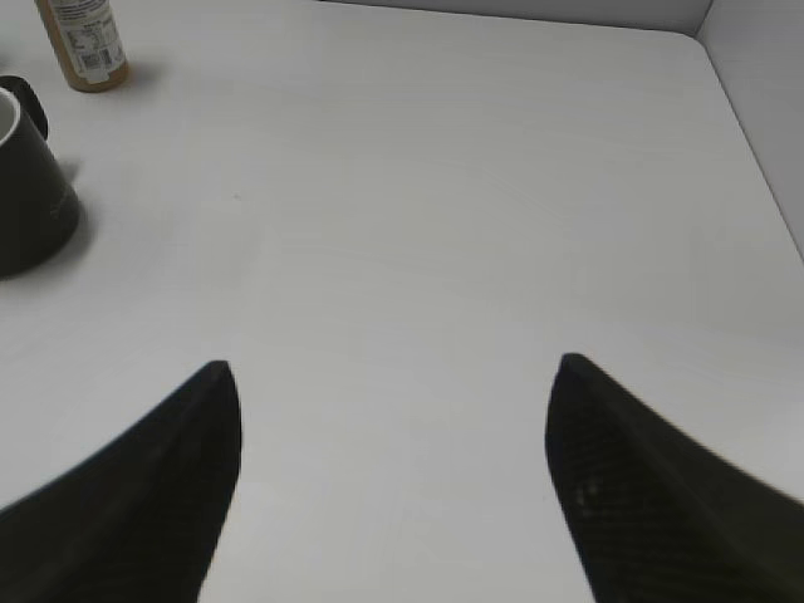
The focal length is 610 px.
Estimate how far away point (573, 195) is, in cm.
47.0
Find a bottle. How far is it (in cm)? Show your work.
Location: (82, 28)
Opposite edges: (55, 50), (117, 31)
Apparent size = sqrt((117 - 55)^2 + (50 - 31)^2) = 65 px
True size ≈ 4.9 cm
Distance = focal length * true size / apparent size = 610 * 4.9 / 65 = 46.0 cm
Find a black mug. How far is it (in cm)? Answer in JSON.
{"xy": [38, 197], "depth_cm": 37.2}
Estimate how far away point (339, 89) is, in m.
0.535
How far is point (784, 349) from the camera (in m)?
0.391
